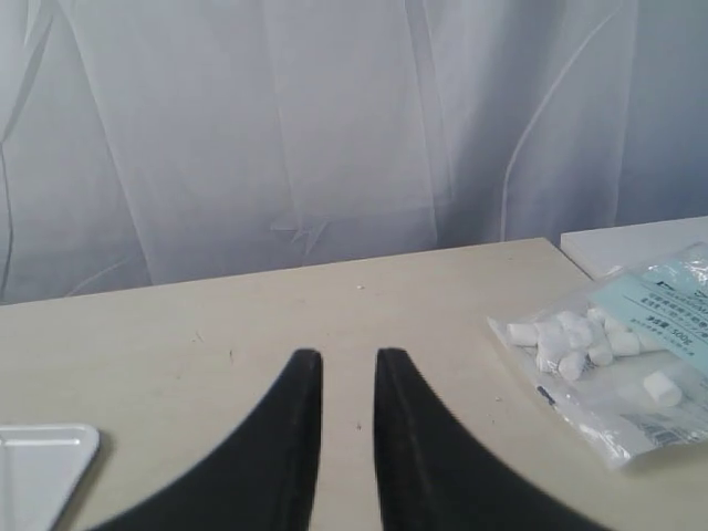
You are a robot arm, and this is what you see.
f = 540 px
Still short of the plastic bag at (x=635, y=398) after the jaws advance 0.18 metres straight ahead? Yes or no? yes
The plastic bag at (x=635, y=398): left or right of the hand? right
